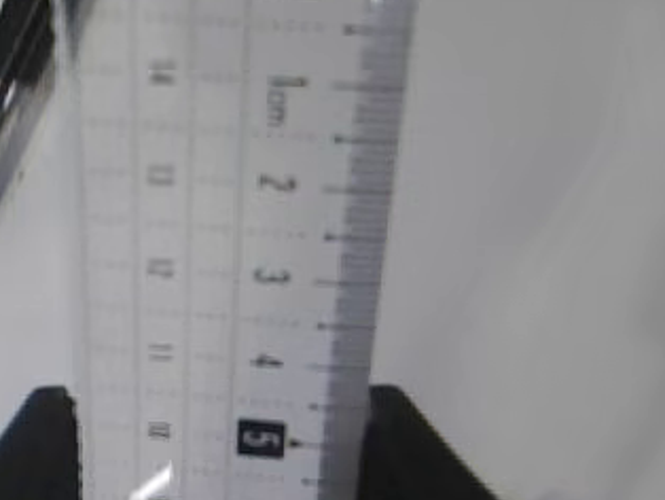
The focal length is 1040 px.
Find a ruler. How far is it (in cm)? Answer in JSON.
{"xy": [238, 54], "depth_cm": 8.9}
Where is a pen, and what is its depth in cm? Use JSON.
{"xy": [15, 58], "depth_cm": 22.9}
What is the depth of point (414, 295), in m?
0.231
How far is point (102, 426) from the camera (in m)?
0.111
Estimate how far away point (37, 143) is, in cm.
23.9
